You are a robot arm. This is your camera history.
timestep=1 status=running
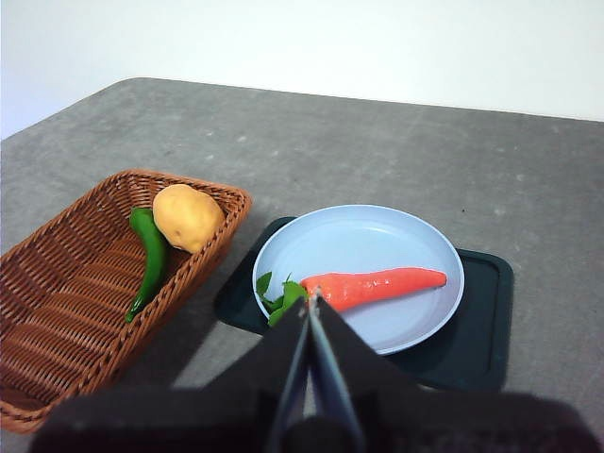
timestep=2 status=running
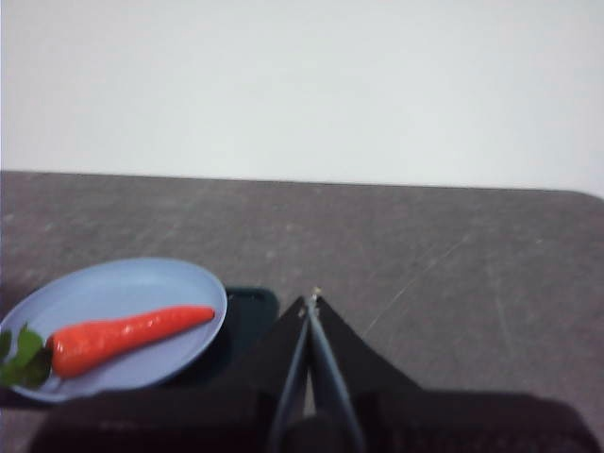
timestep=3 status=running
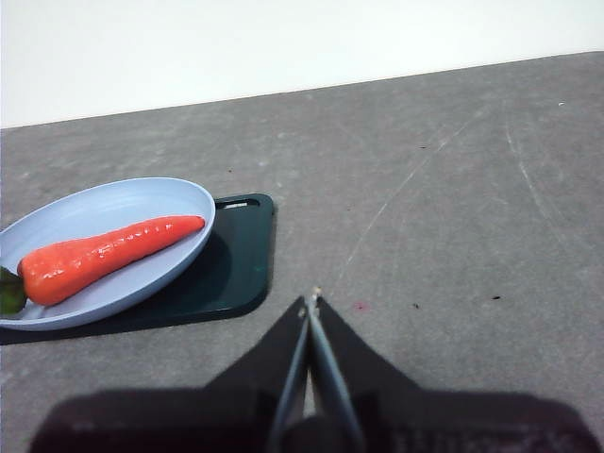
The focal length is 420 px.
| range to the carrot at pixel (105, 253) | 0.325 m. |
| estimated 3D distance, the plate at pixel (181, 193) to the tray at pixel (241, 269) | 0.121 m. |
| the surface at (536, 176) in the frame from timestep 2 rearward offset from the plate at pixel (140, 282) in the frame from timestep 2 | 0.298 m. |
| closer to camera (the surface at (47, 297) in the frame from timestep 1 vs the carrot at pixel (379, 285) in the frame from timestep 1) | The carrot at pixel (379, 285) in the frame from timestep 1. |
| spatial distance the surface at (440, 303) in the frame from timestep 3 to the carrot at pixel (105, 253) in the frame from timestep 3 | 0.248 m. |
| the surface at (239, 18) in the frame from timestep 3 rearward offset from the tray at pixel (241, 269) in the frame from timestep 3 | 0.334 m. |
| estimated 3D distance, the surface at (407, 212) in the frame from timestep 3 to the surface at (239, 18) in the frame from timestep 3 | 0.469 m. |
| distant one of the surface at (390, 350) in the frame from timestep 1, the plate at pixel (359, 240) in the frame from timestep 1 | The plate at pixel (359, 240) in the frame from timestep 1. |
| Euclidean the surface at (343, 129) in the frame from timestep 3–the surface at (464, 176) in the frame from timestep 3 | 0.196 m. |
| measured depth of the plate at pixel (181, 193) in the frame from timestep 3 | 0.409 m. |
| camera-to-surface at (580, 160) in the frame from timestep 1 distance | 0.570 m. |
